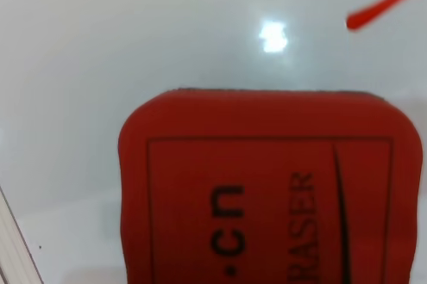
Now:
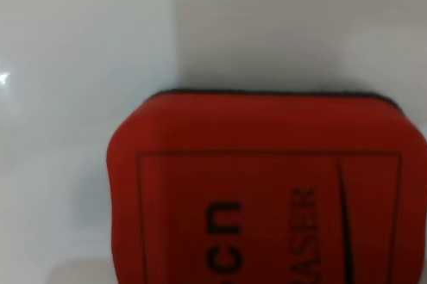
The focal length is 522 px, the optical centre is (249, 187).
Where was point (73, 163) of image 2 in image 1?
hidden
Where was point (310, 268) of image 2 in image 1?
moved
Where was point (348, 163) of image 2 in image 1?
moved
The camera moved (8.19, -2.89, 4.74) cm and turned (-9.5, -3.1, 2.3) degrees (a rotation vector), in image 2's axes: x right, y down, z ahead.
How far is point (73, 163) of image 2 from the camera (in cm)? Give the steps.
Match in image 1: hidden, so can't triangulate
Estimated depth ≈ 10.8 cm
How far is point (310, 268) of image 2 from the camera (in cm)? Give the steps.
Match in image 1: it moved, so can't triangulate
Estimated depth ≈ 8.9 cm
